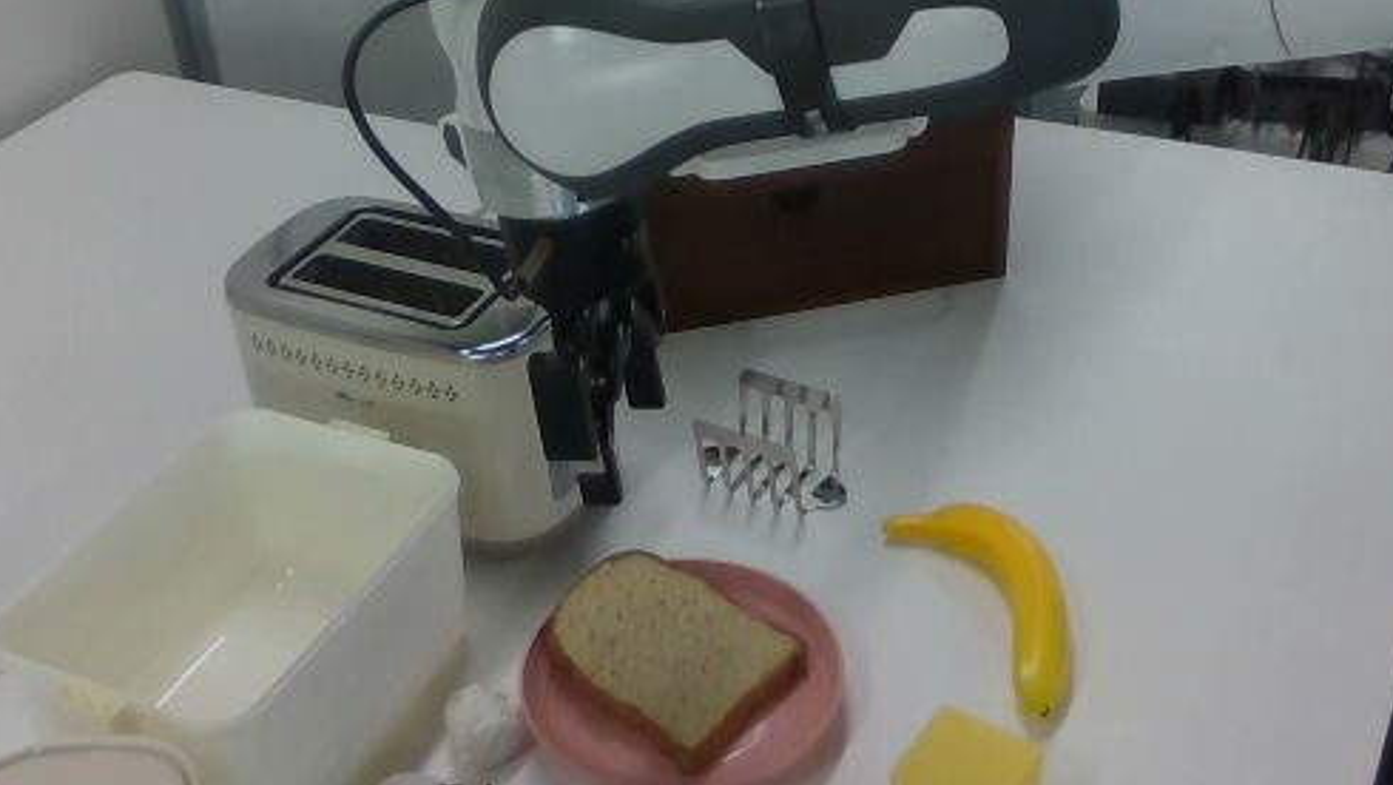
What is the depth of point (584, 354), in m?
0.87
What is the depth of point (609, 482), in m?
0.90
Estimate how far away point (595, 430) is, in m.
0.88
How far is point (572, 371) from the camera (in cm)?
84.7
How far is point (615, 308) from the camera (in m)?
0.91
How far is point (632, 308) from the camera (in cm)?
91.1
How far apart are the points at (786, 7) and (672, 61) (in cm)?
5.0
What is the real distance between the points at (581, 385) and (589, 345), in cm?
2.7
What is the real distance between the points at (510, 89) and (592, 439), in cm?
23.8
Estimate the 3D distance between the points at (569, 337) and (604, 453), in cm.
6.5
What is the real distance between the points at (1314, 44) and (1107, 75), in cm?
7.2
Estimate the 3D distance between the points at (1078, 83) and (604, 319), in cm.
32.1
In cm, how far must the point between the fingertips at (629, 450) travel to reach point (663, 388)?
4.6
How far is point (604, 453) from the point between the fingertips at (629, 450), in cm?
6.1
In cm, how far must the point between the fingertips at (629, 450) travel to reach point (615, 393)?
7.6
